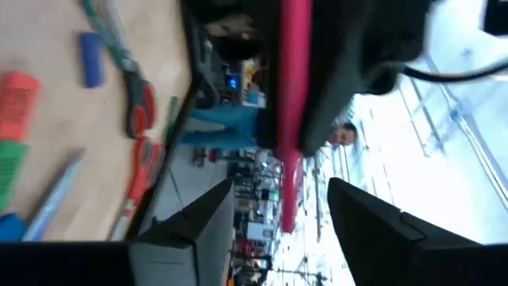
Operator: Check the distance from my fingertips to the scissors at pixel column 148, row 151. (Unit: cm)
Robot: 31.2 centimetres.
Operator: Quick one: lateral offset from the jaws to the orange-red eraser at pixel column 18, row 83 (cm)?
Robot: Left 16.8 centimetres.
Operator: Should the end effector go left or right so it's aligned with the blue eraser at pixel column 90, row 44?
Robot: Left.
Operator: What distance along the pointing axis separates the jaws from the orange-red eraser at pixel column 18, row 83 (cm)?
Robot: 7.6 centimetres.
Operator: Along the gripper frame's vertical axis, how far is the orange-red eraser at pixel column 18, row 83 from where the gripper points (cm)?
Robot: Up 3.4 centimetres.
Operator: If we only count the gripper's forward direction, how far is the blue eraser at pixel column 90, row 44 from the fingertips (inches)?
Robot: 5.9 inches.
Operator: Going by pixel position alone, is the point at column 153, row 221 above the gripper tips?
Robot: No.
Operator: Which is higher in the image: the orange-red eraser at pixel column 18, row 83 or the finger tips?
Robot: The orange-red eraser at pixel column 18, row 83.
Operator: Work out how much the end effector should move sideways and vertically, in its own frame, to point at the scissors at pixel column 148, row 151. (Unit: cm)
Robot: Left 16.6 centimetres / down 8.5 centimetres.
